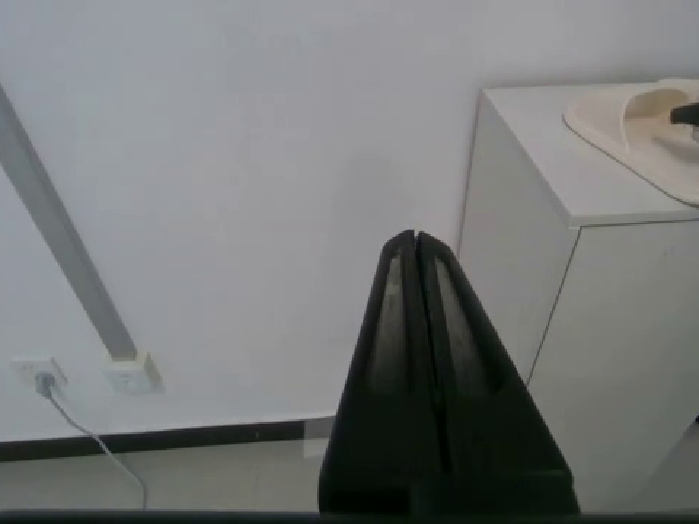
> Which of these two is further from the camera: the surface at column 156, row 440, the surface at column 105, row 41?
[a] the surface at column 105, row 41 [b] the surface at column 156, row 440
b
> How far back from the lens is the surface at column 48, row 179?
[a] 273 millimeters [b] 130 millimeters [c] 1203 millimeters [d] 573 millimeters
d
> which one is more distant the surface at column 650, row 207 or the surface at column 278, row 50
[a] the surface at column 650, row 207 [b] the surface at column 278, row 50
b
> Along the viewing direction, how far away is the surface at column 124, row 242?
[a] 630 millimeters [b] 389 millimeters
a
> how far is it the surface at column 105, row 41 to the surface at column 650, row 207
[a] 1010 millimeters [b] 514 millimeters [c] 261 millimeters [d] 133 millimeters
b
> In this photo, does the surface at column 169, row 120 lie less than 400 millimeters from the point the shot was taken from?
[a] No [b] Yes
a
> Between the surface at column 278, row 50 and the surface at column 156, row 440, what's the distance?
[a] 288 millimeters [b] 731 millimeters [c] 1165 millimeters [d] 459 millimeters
b
